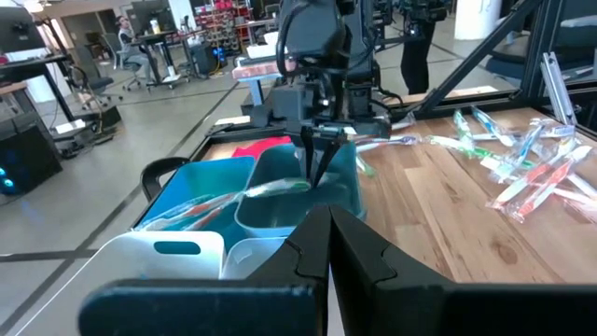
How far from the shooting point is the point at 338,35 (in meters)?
0.299

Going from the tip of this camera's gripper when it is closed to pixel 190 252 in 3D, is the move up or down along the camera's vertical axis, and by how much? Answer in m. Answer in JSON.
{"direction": "down", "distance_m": 0.069}

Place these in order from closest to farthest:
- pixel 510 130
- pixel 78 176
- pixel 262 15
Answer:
1. pixel 510 130
2. pixel 78 176
3. pixel 262 15

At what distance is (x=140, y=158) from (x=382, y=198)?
122.46 inches

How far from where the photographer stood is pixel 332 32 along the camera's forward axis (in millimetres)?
294

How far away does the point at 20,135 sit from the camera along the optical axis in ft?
8.869

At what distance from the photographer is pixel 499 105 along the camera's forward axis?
2.135ft

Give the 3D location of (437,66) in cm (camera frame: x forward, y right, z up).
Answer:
(381.0, 173.4, 131.4)

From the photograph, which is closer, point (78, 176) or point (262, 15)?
point (78, 176)

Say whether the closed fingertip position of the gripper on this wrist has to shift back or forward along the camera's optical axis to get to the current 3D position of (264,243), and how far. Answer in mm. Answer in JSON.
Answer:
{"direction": "forward", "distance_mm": 202}

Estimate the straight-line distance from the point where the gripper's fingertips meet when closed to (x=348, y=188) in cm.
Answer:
36.3

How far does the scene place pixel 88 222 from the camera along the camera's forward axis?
6.995 feet

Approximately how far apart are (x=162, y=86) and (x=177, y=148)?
2.908 m

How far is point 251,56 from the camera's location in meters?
1.804

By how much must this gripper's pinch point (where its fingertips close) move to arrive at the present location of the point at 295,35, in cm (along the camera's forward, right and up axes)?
(19.5, -1.5, 15.5)

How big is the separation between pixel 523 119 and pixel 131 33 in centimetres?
556.4

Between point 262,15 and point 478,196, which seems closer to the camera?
point 478,196

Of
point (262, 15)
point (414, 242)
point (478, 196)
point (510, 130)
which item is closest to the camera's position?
point (414, 242)

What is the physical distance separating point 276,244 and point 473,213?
0.264 metres

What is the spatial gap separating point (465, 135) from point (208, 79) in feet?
17.290

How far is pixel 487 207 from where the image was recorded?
39.6cm

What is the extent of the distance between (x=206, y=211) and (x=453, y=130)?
1.623 ft

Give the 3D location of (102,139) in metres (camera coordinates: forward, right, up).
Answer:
(3.606, -2.385, 0.370)

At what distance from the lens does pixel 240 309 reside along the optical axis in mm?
35

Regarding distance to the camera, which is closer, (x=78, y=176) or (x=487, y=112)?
(x=487, y=112)

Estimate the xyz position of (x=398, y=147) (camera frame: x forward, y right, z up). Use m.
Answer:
(0.576, 0.188, 0.043)

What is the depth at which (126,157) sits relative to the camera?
3.113m
